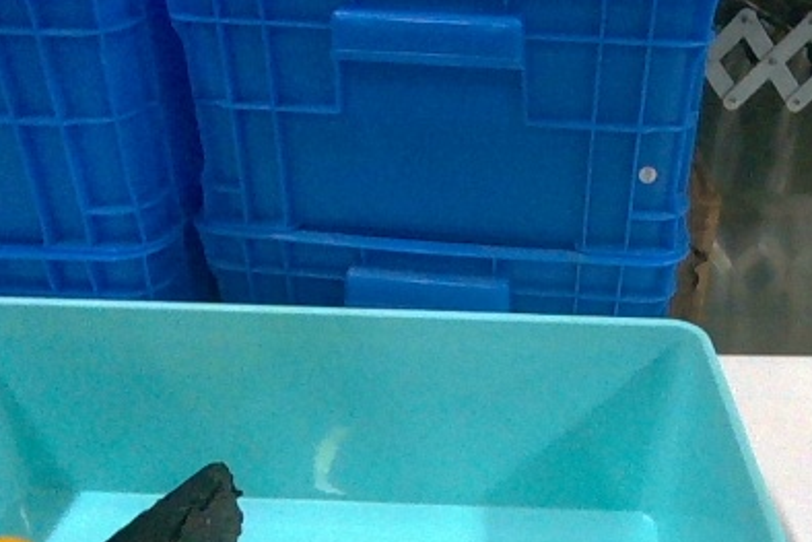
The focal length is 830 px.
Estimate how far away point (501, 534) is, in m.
0.374
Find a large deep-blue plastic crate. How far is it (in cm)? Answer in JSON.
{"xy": [390, 106], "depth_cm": 48.0}
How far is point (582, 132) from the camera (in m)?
0.482
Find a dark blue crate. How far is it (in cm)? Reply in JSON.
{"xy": [260, 266], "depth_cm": 53.7}
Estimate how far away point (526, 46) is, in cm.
45.6
